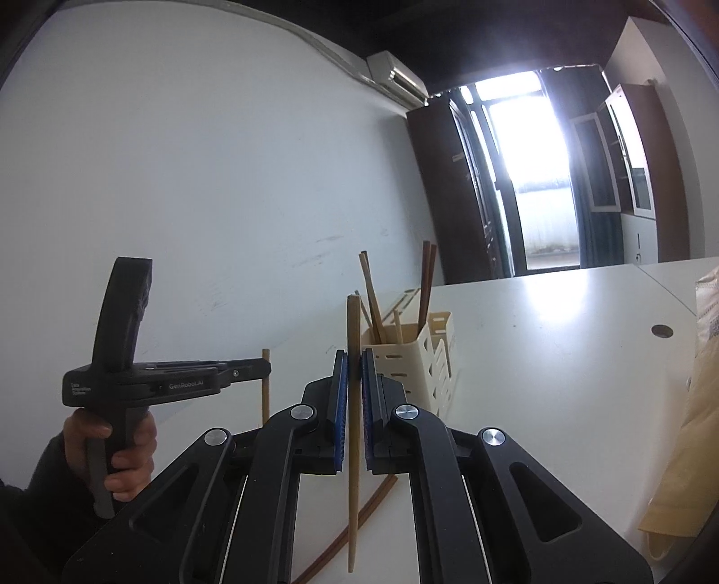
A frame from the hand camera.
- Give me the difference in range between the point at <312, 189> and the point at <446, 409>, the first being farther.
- 770 millimeters
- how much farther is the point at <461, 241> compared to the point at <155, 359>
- 1615 millimeters
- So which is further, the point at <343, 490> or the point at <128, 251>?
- The point at <128, 251>
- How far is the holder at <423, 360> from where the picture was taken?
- 278 millimeters
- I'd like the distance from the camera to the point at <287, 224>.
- 1002 millimeters
